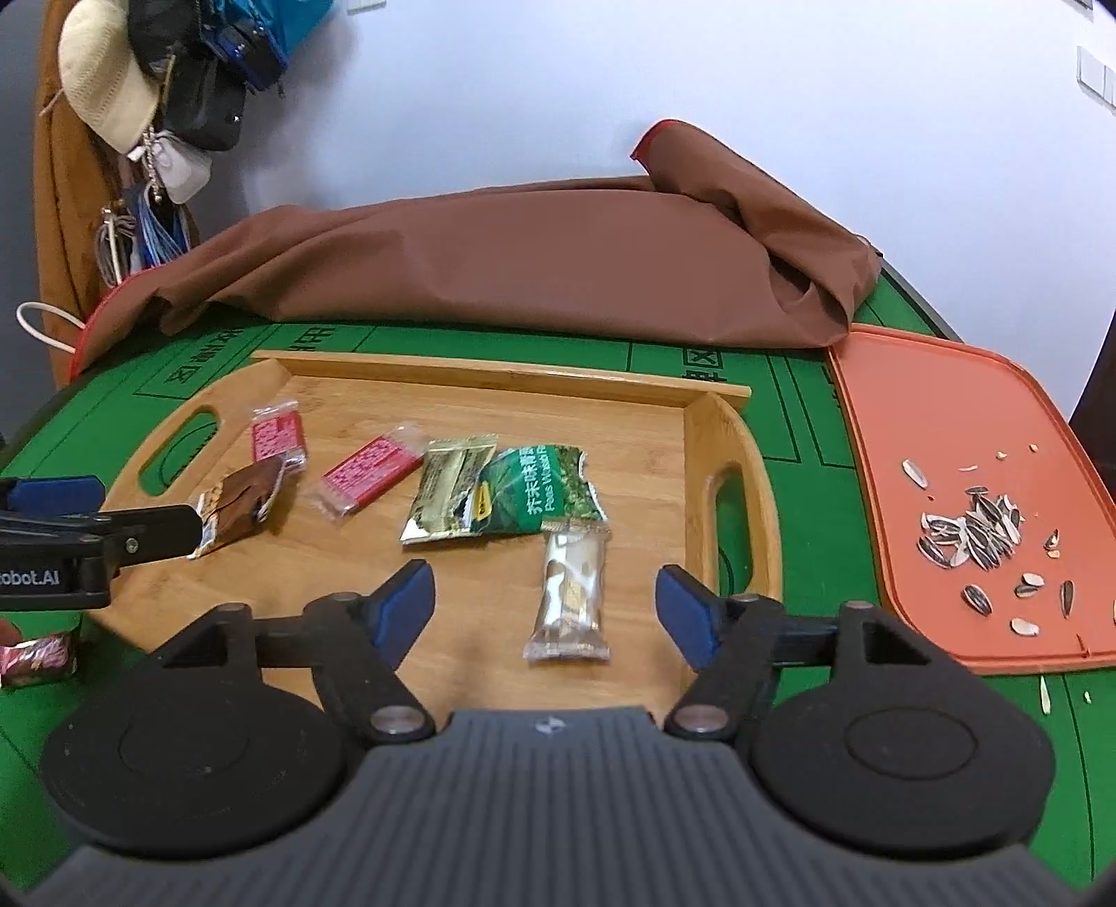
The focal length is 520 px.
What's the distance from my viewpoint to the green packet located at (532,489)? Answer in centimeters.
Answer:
25.2 centimeters
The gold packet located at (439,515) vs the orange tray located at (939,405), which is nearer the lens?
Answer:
the gold packet
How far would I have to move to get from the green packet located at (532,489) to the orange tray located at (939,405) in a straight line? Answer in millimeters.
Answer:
350 millimeters
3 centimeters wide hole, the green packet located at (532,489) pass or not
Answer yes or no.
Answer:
no
